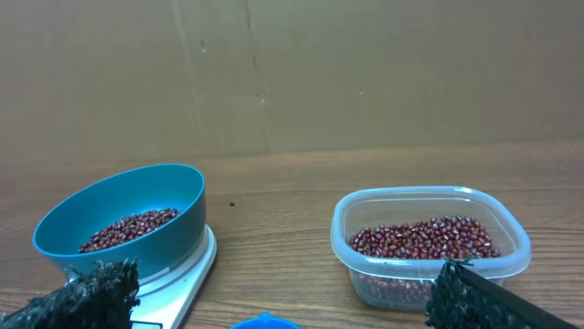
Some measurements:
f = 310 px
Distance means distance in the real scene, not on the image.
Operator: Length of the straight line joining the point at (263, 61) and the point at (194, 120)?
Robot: As the crow flies, the point at (263, 61) to the point at (194, 120) is 19.8 cm.
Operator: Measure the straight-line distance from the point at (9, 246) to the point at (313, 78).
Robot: The point at (313, 78) lies at a distance from the point at (9, 246) of about 56.1 cm.
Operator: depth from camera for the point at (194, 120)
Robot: The distance from the camera to the point at (194, 120) is 65.2 cm.
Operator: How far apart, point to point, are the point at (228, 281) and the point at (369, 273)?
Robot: The segment joining the point at (228, 281) and the point at (369, 273) has a length of 16.8 cm.
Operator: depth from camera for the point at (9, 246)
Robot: The z-distance from the camera to the point at (9, 246) is 45.8 cm.
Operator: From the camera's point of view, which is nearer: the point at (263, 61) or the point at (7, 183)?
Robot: Comparing the point at (263, 61) and the point at (7, 183), the smaller distance from the camera belongs to the point at (263, 61).
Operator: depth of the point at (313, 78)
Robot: The image puts the point at (313, 78) at a depth of 57.8 cm.
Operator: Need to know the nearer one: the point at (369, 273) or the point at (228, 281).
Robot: Checking the point at (369, 273) against the point at (228, 281), the one with less depth is the point at (369, 273).
